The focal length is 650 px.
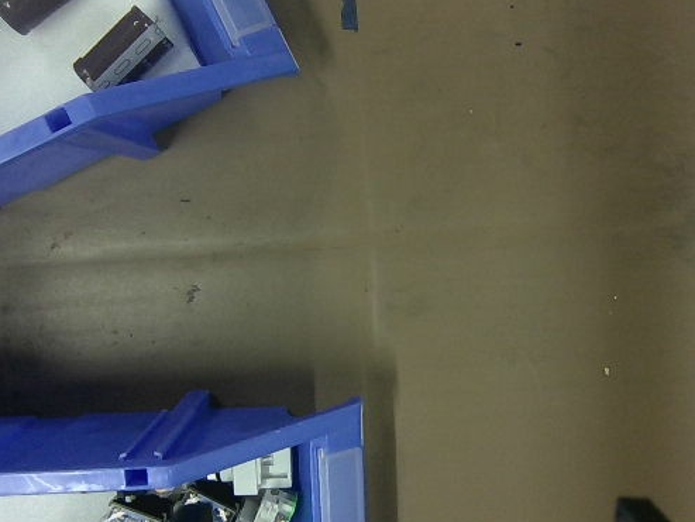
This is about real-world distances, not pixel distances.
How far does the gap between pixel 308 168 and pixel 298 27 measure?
0.295 feet

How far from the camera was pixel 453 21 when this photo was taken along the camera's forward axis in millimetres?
425

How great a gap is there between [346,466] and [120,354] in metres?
0.18

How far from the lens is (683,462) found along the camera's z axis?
449 mm

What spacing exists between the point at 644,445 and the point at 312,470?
24.6 cm

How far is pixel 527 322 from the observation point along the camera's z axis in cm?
44.1

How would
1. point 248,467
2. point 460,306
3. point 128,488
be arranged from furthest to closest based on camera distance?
point 460,306
point 248,467
point 128,488

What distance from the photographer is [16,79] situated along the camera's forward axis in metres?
0.41

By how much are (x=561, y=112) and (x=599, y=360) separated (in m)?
0.17

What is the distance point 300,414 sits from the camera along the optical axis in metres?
0.45

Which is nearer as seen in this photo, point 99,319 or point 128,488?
point 128,488

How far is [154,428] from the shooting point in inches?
15.15

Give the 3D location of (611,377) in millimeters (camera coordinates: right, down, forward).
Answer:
(182, 80, 444)

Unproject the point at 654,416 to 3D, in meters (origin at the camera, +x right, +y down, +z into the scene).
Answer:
(0.215, 0.109, 0.446)

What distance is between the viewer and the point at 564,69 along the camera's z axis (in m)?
0.43

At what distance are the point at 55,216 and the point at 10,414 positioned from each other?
5.45 inches

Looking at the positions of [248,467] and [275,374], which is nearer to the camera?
[248,467]

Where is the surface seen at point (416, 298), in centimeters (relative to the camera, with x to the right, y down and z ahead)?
(4.7, 2.5, 44.0)

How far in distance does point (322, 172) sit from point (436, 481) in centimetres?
22.7

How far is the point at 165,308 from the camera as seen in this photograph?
440mm

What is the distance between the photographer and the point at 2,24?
41.2cm

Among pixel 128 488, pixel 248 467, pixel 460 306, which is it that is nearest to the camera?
pixel 128 488

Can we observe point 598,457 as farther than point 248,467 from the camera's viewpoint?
Yes
